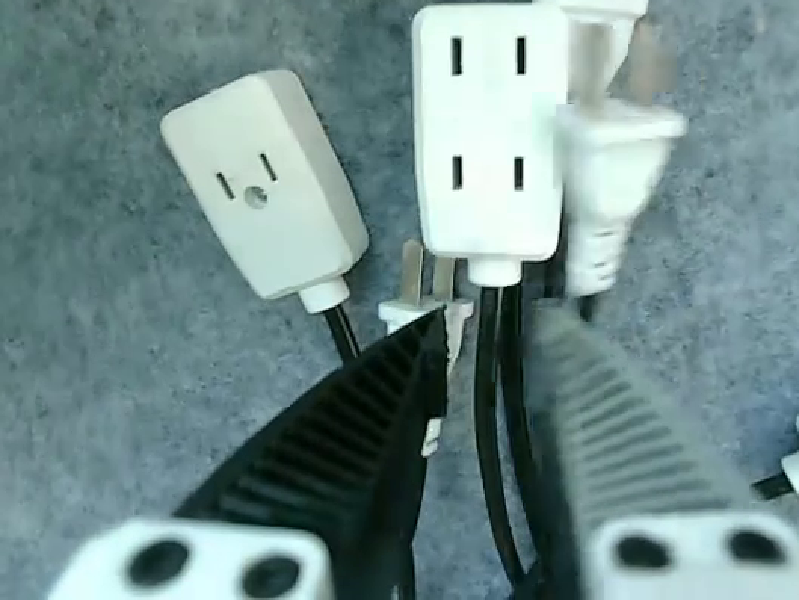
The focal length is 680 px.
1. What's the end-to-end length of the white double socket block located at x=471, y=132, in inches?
2.2 in.
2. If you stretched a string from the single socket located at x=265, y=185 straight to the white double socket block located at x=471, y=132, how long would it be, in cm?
5.1 cm.
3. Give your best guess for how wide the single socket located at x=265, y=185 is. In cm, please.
3.2 cm.
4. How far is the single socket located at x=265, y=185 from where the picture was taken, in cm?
15.3 cm.
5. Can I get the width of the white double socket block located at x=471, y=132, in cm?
2.8 cm.
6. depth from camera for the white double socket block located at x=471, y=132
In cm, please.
13.5 cm.
